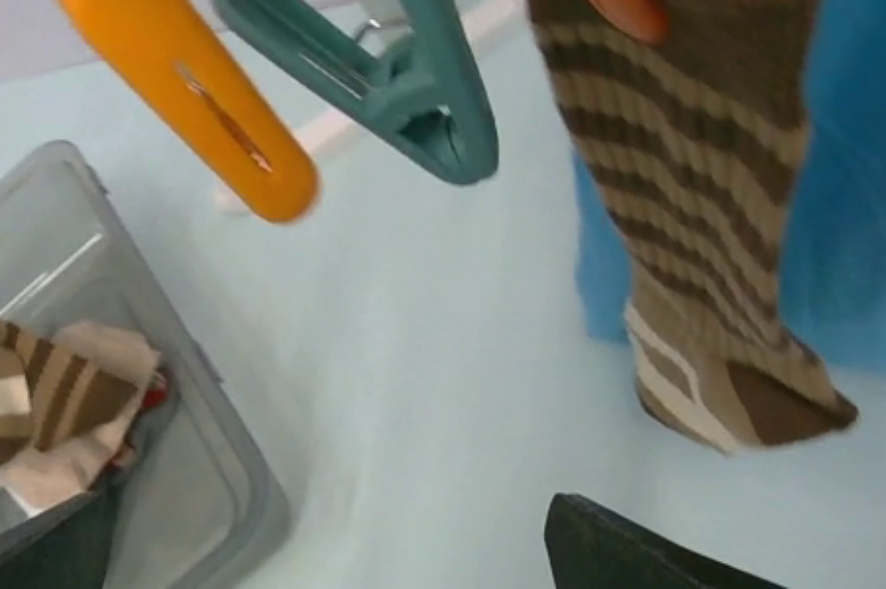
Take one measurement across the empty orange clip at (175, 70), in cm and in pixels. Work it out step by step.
Physical size ≈ 1.7 cm
Opposite edges: (142, 97), (217, 39)
Size in the image = √((217 - 142)² + (97 - 39)²) = 95 px
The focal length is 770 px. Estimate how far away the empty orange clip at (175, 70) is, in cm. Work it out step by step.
Distance from the camera = focal length × physical size / size in the image = 770 × 1.7 / 95 = 13.8 cm
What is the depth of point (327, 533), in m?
0.502
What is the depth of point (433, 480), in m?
0.482
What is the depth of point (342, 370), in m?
0.539
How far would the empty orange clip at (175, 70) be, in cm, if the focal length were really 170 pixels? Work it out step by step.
Distance from the camera = focal length × physical size / size in the image = 170 × 1.7 / 95 = 3.0 cm
